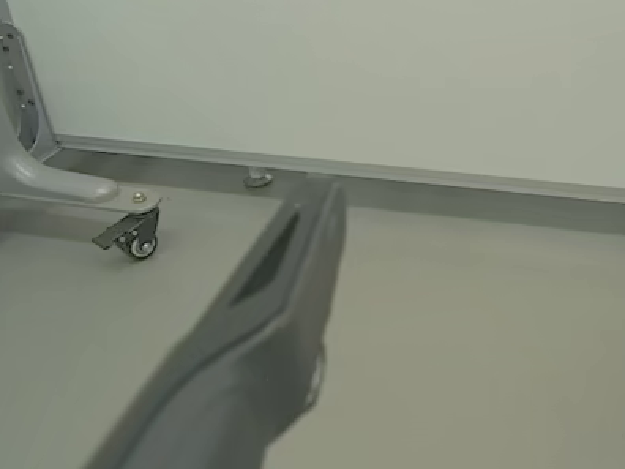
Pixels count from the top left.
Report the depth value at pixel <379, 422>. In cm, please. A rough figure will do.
74 cm
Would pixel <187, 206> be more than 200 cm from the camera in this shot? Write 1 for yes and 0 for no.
0
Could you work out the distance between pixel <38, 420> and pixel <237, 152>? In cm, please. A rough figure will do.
39 cm
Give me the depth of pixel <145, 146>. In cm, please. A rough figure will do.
108 cm
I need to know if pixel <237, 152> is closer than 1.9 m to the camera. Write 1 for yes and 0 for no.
1
